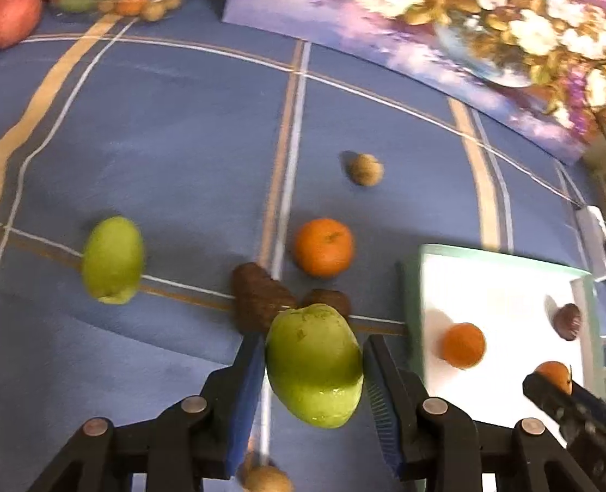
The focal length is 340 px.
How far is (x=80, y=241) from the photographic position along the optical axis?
0.182 metres

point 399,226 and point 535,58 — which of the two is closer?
point 399,226

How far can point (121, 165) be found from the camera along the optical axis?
0.685 feet

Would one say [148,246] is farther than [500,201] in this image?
No

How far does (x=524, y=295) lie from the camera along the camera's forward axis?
0.282 metres

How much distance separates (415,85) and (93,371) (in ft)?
1.378

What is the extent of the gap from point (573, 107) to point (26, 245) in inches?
25.38

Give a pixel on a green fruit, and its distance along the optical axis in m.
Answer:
(314, 366), 0.107 m

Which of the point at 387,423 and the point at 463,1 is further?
the point at 463,1

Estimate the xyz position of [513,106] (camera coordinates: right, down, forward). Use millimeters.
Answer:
(289, -195, 367)

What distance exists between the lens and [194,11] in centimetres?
29.9

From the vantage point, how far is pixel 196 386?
6.94 inches

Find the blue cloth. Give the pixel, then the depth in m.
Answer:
(141, 132), 0.222 m

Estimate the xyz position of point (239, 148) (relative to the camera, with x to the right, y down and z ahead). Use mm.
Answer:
(-48, -73, 242)

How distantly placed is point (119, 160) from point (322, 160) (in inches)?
6.14

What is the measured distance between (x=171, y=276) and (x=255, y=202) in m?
0.077

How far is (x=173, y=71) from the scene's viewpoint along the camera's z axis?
0.253 m

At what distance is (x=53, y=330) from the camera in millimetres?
158

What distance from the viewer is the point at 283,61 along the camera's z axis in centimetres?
29.6
